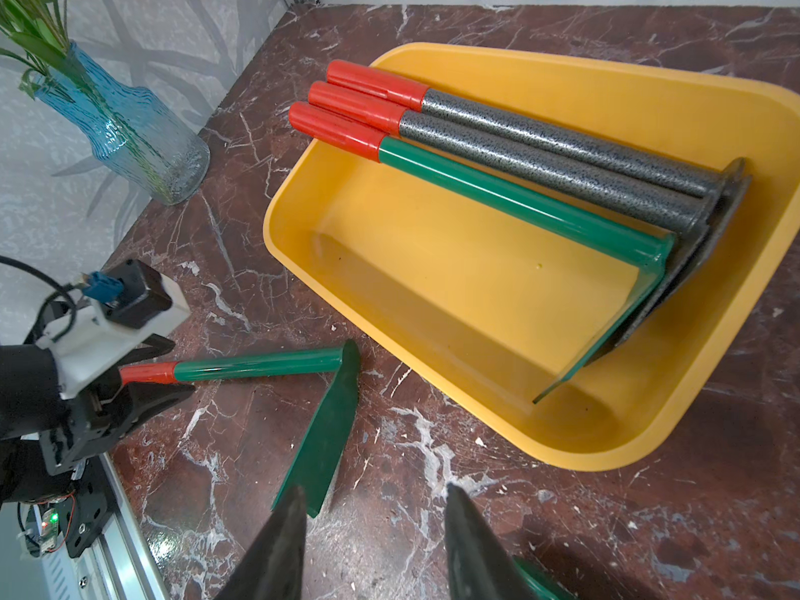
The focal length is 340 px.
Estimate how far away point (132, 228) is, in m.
0.604
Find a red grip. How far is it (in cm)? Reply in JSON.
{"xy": [371, 81], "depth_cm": 32.5}
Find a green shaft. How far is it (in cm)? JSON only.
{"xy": [627, 245], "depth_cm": 23.7}
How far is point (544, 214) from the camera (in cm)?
25.8
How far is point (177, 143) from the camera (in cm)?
52.0
